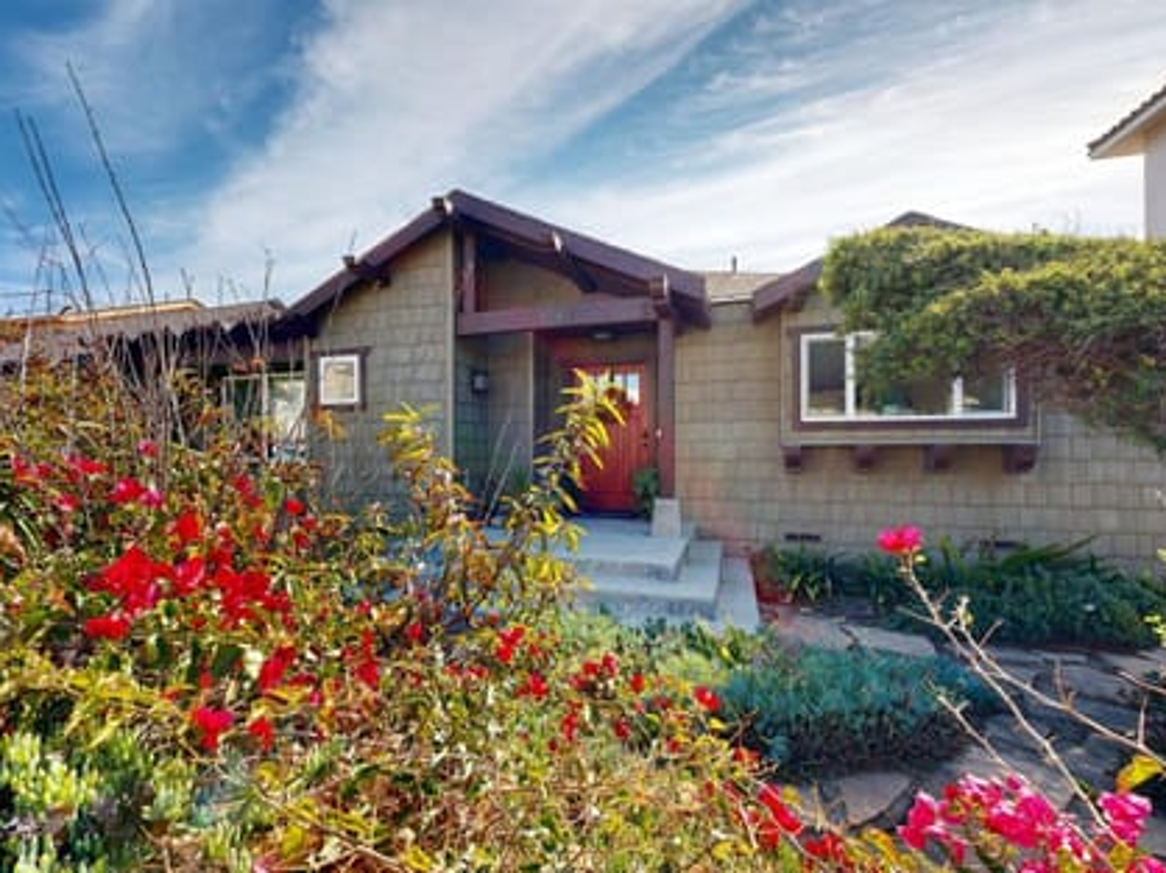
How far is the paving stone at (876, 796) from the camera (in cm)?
263.3
